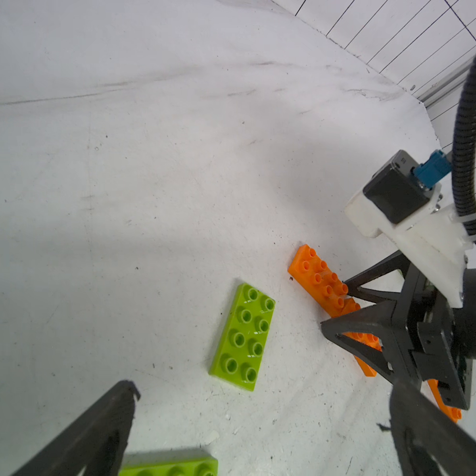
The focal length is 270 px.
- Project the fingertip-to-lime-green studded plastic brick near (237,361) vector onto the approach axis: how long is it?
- 0.060 m
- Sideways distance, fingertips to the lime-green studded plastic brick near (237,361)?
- 0.009 m left
